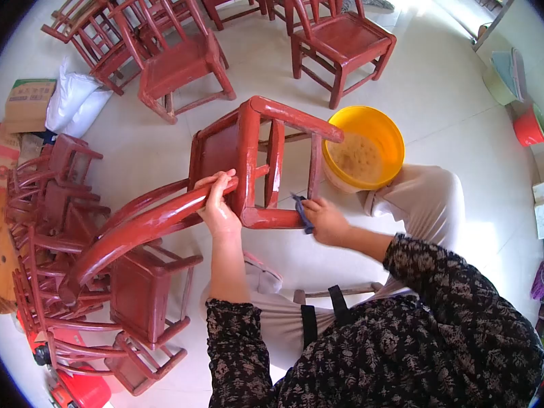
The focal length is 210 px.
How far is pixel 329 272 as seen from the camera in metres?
0.774

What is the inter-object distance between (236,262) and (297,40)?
32.04 inches

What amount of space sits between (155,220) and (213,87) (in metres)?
0.927

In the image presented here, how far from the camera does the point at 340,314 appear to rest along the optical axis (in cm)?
37.8

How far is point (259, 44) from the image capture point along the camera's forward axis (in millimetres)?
1156

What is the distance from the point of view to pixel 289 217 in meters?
0.460

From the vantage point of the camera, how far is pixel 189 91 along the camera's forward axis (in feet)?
3.304

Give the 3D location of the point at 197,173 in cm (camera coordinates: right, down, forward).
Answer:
(-23.8, -9.8, 63.2)

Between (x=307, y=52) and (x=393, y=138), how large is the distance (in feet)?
1.559

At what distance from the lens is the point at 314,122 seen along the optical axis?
47.8 centimetres

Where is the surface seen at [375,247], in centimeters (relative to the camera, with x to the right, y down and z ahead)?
(19.3, 8.2, 35.3)

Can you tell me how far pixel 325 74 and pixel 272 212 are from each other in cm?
96.5

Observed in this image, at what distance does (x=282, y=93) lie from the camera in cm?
123.3

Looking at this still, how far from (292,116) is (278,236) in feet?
1.586

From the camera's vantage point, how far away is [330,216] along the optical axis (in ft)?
1.421

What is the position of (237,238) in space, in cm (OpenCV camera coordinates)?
(-6.2, 6.0, 36.4)

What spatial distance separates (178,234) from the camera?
0.872 m
